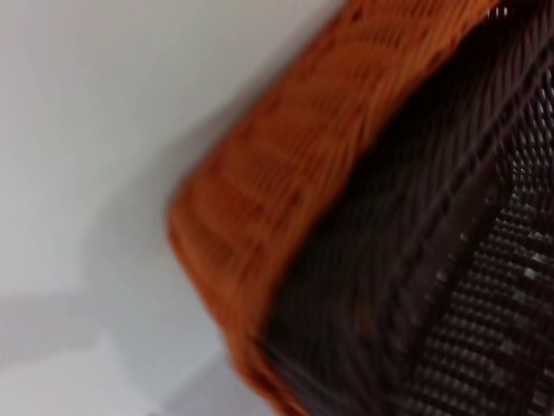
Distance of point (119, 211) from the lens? about 243 mm
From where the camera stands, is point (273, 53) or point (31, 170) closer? point (31, 170)
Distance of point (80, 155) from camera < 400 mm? yes
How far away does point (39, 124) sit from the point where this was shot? about 190 mm
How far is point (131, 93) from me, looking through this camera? about 212 mm
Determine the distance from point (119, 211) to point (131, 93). about 58 mm
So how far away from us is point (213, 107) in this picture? about 253 mm
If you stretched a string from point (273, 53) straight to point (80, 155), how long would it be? about 110 mm
